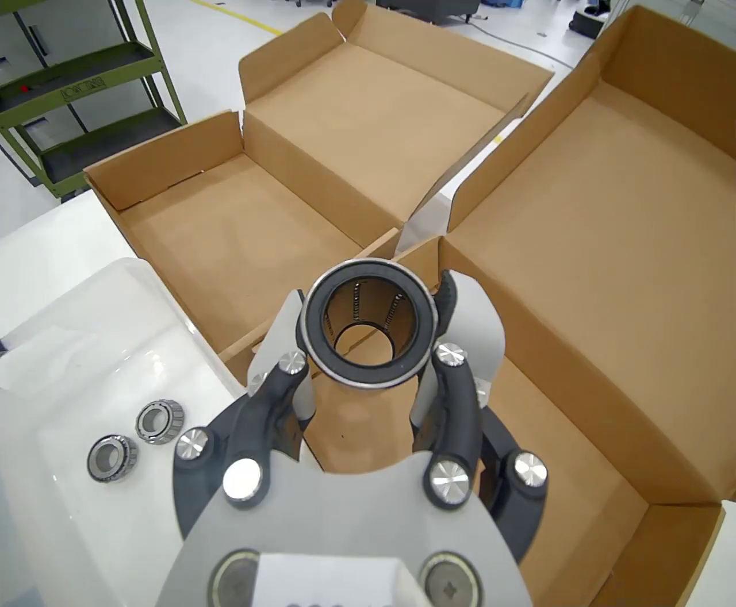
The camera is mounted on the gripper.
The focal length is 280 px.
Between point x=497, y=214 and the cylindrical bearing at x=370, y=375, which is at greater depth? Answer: point x=497, y=214
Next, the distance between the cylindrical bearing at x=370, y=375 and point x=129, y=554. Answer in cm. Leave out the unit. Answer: 27.9
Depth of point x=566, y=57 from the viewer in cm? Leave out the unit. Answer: 230.5
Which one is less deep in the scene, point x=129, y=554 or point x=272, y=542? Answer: point x=272, y=542
